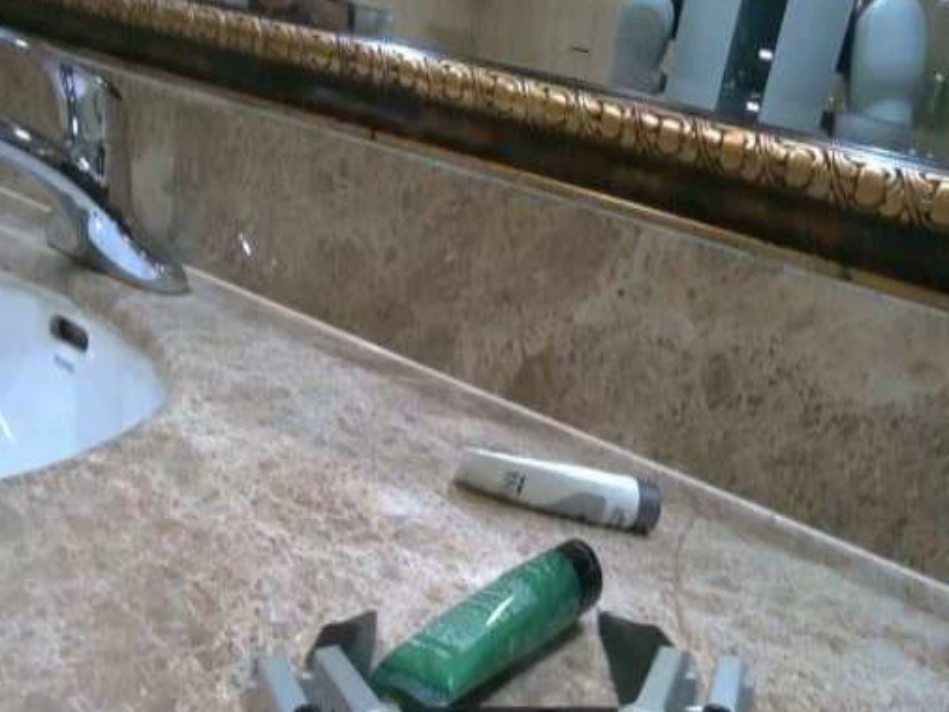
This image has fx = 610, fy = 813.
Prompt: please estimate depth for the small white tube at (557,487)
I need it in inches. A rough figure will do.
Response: 13 in

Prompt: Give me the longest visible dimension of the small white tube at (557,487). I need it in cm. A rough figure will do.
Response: 11 cm

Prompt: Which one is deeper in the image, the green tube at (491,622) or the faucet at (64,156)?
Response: the faucet

